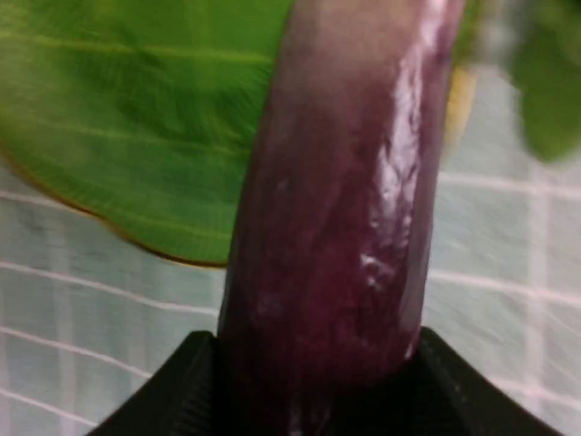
What is the distance between the camera and pixel <74, 106>? A rough figure will do. Write numbers in words.
Answer:
twenty-four centimetres
distance camera pixel <144, 362>
A rough figure will do. Write numbers in words.
Answer:
twenty-eight centimetres
Can you tell how far pixel <415, 104> is from the camera? A rough figure will do. Write numbers in words.
Answer:
nine centimetres
In this picture, how far from the camera is pixel <197, 54>? A rough figure will do. Write numbers in words.
Answer:
twenty-two centimetres
Depth to pixel <410, 257>, please. A rough figure will do. Write numbers in words.
Answer:
ten centimetres
What's the range from the camera to pixel <442, 390>? A rough figure will do. Write numbers in words.
Answer:
nine centimetres
distance pixel <442, 390> and pixel <410, 257>
A rough figure will do. Write numbers in words.
Answer:
two centimetres
depth of pixel <236, 384>
A rough figure will do. Write numbers in words.
Answer:
ten centimetres
